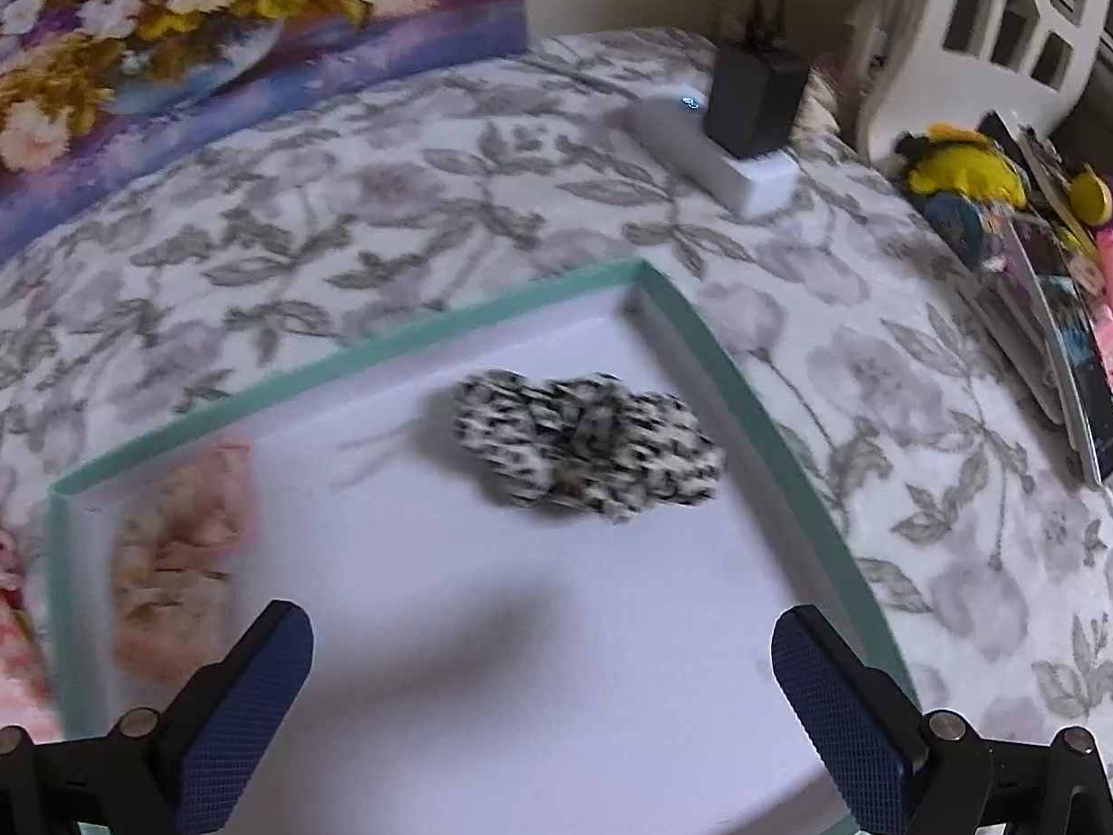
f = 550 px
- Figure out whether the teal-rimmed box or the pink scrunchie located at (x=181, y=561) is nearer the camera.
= pink scrunchie
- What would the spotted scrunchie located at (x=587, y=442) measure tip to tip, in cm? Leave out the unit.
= 9.0
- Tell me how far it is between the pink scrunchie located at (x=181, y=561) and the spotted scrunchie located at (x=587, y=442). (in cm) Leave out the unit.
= 15.6
